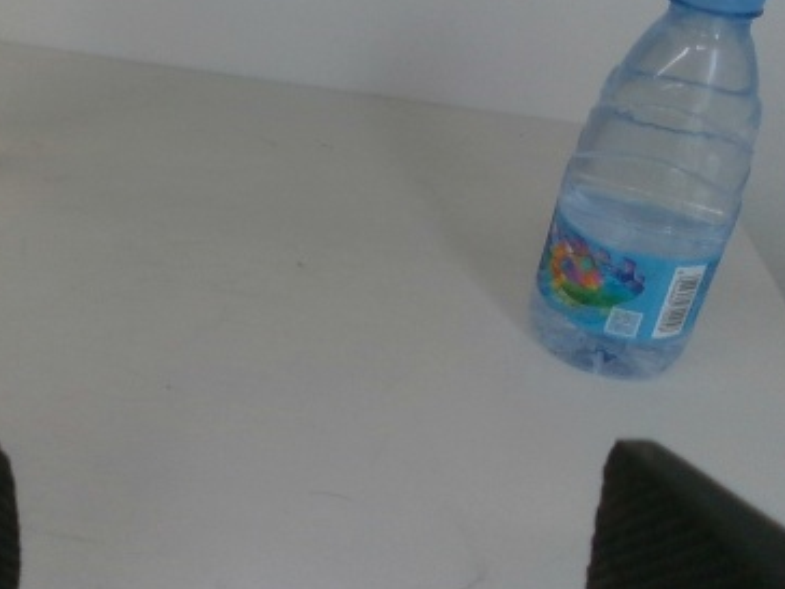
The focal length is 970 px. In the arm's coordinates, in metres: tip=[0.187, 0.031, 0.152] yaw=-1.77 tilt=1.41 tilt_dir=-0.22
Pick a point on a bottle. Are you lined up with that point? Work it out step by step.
Bottle: pixel (656, 175)
Spot straight below the gripper: below the image
Gap right in the image ~ 0.144 m
Gap up in the image ~ 0.237 m
Image right, in the arm's axes = (cos(yaw), sin(yaw)) = (cos(-1.77), sin(-1.77)) = (-0.198, -0.980)
Image up, in the arm's axes = (-sin(yaw), cos(yaw)) = (0.980, -0.198)
Move = gap right * image right + gap up * image up = 0.144 * (-0.198, -0.980) + 0.237 * (0.980, -0.198) = (0.204, -0.188) m
Goal = tip + move = (0.187, 0.031) + (0.204, -0.188) = (0.391, -0.157) m
Distance to move = sqrt(0.204**2 + (-0.188)**2) = 0.277 m
Lined up (within 0.02 m)? 0.277 >= 0.02, so no
